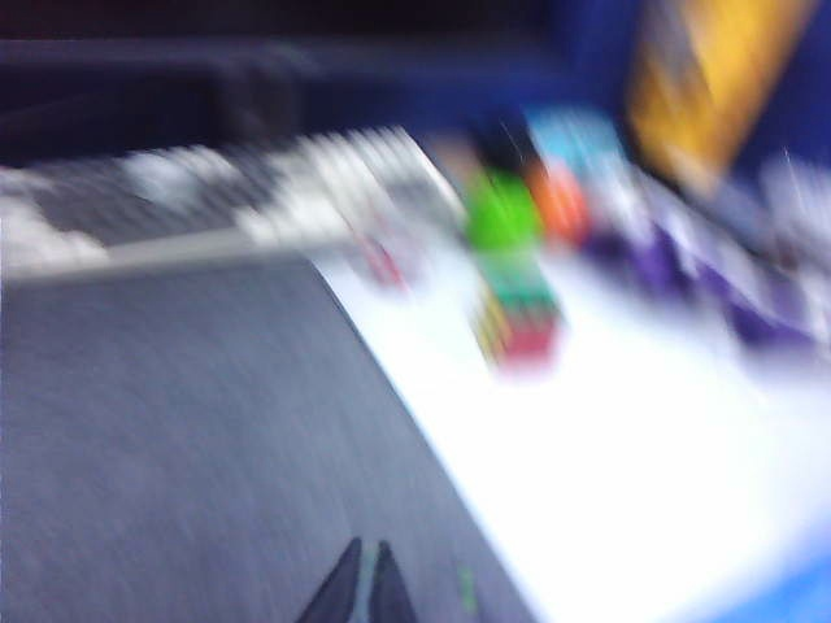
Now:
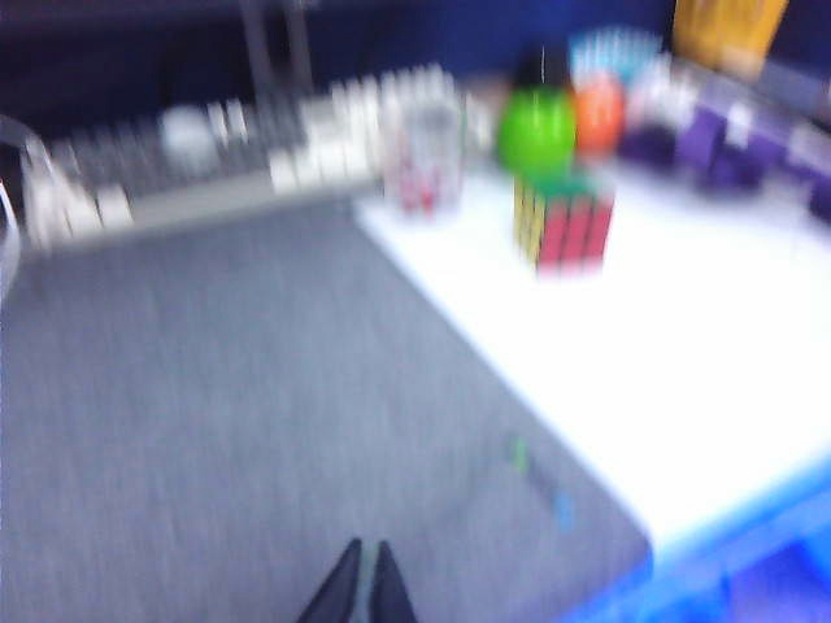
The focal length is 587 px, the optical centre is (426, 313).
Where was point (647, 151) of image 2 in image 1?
[604, 250]
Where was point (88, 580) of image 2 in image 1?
out of view
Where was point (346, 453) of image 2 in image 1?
[304, 566]
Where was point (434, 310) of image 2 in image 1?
[396, 409]
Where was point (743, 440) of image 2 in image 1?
[653, 573]
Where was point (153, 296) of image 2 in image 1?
[121, 359]
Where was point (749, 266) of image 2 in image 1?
[676, 388]
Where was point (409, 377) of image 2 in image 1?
[368, 483]
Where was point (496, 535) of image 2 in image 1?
out of view
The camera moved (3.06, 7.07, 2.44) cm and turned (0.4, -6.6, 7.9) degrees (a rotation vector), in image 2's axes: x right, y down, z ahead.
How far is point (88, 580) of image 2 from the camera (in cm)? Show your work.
In image 1: out of view, so can't triangulate
Estimated depth ~ 23.5 cm
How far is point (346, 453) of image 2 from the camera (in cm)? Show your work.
In image 1: (304, 566)
Lens distortion: small
With the camera's turn undone = (304, 566) rotated by (-0.4, 6.6, -7.9) degrees = (408, 577)
Shift in y = 577 - 453 = 124 px
Pixels from centre = 577 - 313 = 264 px
Depth = (focal length * move down - pixels from centre * move ahead) / shift = (587 * 7.07 - 264 * 2.44) / 124 = (4150.09 - 644.16) / 124 = 3505.93 / 124 = 28.3 cm
